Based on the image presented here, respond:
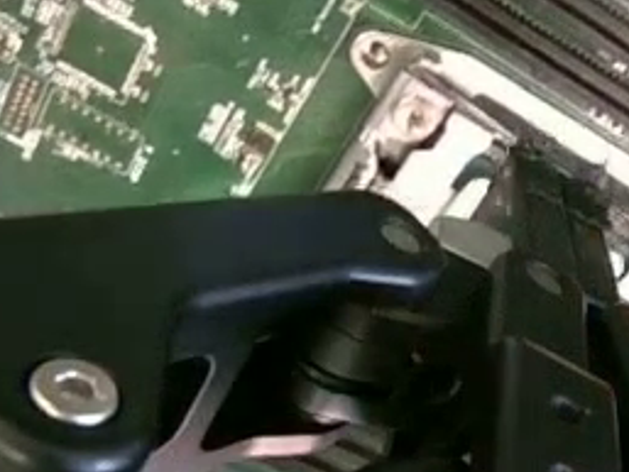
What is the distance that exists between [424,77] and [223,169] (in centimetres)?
4.9

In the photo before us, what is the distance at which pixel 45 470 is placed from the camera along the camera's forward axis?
0.230ft

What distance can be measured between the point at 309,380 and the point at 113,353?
3.3 centimetres

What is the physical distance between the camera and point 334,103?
0.644ft

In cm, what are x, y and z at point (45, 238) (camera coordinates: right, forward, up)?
(-2.3, 9.0, 0.0)

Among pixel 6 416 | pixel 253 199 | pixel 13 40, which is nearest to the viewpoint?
pixel 6 416

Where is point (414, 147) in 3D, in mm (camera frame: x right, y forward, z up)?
(20, 194, 17)

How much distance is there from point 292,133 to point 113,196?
1.72 inches

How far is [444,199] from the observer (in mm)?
195

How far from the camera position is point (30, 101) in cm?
20.9

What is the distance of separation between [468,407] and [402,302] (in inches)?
0.69

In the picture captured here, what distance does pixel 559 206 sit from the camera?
0.144 meters

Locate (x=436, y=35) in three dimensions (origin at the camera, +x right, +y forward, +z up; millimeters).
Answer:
(23, 185, 38)

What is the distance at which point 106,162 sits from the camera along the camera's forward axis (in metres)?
0.214

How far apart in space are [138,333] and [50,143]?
0.456 feet

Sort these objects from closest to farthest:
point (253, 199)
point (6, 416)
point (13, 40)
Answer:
point (6, 416)
point (253, 199)
point (13, 40)

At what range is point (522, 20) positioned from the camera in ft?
0.580

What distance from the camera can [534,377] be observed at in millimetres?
92

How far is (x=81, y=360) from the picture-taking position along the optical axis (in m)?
0.079

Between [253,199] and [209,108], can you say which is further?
[209,108]

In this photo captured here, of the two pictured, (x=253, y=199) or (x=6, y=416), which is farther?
(x=253, y=199)

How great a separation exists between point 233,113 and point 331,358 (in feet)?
0.338
